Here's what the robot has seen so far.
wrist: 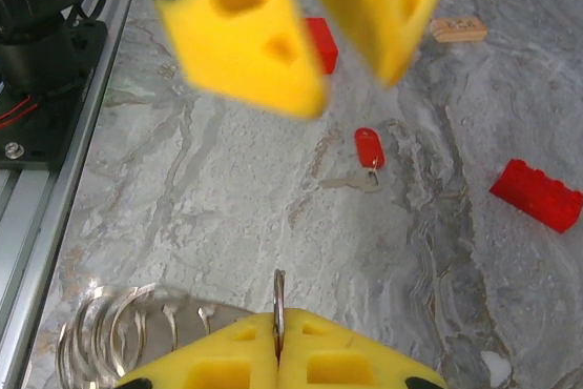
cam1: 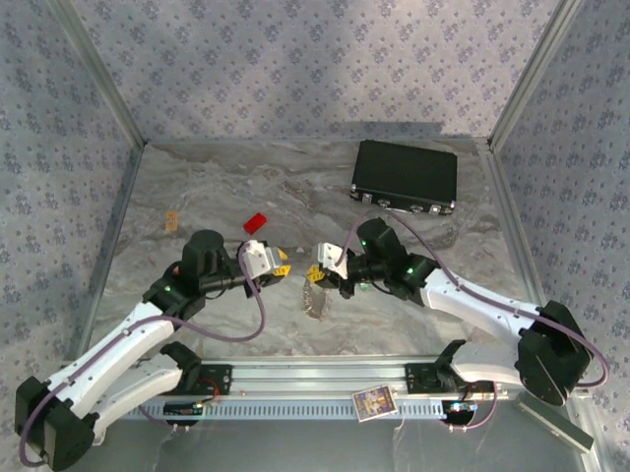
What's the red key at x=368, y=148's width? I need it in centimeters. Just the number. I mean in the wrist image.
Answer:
2.5
